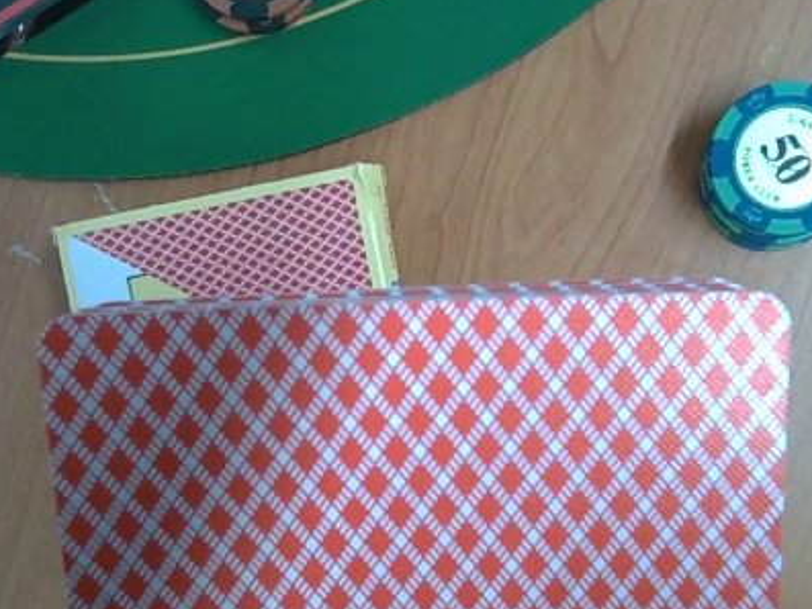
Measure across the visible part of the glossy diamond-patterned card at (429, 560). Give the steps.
Physical size ≈ 6.2 cm
Endpoints: (64, 560), (780, 560)
Size in the image = 780 − 64 = 716 px
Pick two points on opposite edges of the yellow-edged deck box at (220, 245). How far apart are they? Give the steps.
Physical size ≈ 9.3 cm
Endpoints: (61, 267), (390, 223)
Size in the image = √((390 − 61)² + (267 − 223)²) = 332 px
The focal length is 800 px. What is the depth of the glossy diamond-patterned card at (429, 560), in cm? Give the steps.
Distance = focal length × physical size ÷ size in the image = 800 × 6.2 ÷ 716 = 6.9 cm
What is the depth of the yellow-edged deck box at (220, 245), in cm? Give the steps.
Distance = focal length × physical size ÷ size in the image = 800 × 9.3 ÷ 332 = 22.4 cm
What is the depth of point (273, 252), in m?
0.219
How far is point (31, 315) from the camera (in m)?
0.249
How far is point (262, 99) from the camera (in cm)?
23.4
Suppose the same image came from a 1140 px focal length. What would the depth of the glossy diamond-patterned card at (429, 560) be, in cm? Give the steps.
Distance = focal length × physical size ÷ size in the image = 1140 × 6.2 ÷ 716 = 9.9 cm
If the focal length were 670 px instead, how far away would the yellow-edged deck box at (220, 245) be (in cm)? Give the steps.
Distance = focal length × physical size ÷ size in the image = 670 × 9.3 ÷ 332 = 18.8 cm
